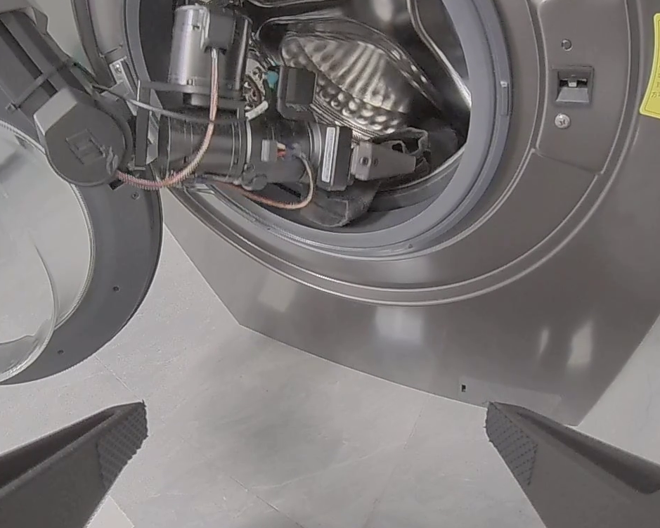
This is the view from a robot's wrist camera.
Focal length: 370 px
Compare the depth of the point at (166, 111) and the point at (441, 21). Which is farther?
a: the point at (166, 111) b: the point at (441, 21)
b

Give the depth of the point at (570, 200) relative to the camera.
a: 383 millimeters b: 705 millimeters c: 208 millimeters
c

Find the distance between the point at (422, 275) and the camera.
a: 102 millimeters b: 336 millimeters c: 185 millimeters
b

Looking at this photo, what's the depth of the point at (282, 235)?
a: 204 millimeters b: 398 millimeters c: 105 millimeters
b

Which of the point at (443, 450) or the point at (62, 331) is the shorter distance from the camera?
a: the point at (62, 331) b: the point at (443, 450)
a

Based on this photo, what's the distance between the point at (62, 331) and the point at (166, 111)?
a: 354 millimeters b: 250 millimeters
a

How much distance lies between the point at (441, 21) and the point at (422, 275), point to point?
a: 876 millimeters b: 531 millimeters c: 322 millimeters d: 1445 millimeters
c

